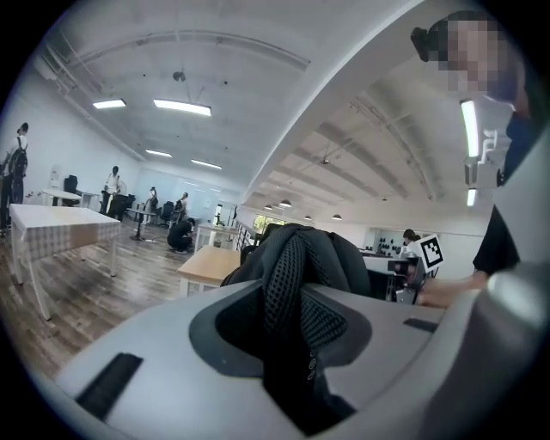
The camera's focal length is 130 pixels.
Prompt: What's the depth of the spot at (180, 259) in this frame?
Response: 237.8 cm

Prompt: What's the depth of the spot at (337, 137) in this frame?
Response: 281.8 cm

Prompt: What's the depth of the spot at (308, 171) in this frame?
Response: 543.9 cm

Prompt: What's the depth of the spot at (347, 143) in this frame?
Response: 289.9 cm

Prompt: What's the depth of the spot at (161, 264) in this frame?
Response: 187.1 cm

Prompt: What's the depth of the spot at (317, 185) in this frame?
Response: 621.7 cm

